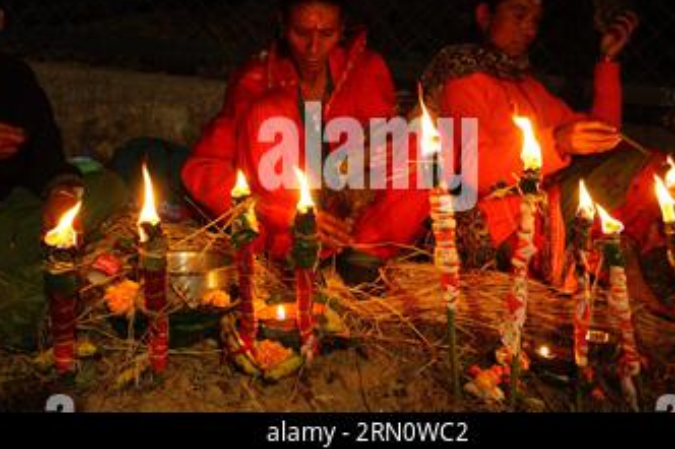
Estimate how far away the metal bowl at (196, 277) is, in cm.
340.4
